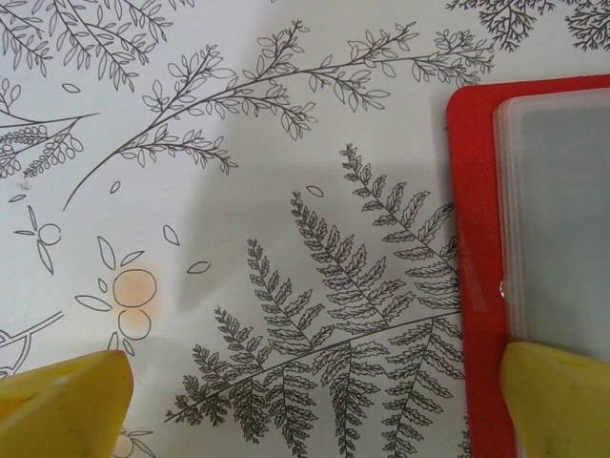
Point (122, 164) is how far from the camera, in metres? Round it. 0.11
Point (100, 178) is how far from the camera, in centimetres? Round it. 11
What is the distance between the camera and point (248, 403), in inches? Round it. 4
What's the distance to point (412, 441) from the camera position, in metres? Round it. 0.10
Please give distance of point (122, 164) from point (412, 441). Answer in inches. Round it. 4
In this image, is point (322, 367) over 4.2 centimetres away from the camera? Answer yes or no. yes
